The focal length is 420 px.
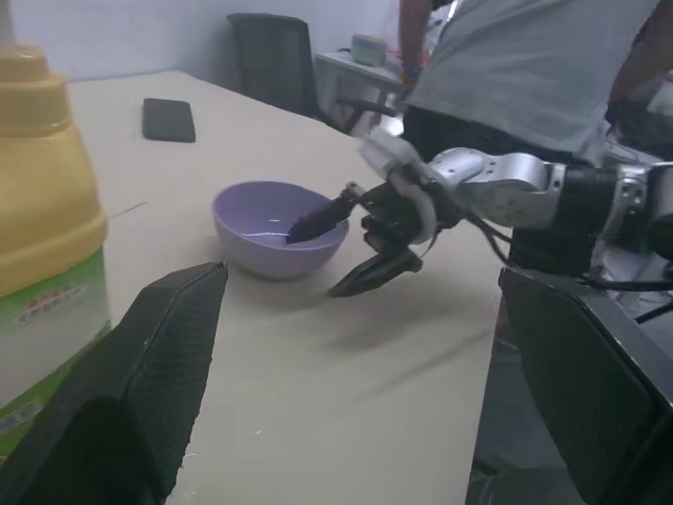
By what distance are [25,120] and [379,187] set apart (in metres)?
0.263

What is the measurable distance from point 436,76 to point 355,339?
75.3cm

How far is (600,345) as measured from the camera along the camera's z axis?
6.5 cm

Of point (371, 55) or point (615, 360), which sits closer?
point (615, 360)

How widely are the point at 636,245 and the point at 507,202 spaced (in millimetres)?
104

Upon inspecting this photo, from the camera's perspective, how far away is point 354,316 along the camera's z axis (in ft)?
1.240

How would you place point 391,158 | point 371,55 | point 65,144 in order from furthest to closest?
point 371,55, point 391,158, point 65,144

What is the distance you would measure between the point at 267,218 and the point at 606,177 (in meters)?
0.297

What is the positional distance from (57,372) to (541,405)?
171 mm

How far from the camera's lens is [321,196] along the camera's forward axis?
1.360 ft

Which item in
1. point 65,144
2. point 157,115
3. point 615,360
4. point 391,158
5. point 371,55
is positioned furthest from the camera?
point 371,55

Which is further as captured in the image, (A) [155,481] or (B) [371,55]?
(B) [371,55]

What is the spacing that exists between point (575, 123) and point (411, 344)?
76.8 cm

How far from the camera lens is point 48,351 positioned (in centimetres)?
15.4

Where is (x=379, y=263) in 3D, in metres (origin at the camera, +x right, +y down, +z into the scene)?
(0.035, 0.008, 0.344)

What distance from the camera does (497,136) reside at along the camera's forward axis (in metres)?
0.897

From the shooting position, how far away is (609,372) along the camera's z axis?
0.207 feet

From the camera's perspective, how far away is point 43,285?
0.141 metres

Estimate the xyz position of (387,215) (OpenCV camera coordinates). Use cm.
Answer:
(4.3, -3.2, 34.9)

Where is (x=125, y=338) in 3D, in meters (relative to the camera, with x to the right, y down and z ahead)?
(-0.032, 0.013, 0.064)

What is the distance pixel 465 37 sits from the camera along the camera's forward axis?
891 mm

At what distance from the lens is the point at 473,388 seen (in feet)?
1.113

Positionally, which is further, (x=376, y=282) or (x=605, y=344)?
(x=376, y=282)
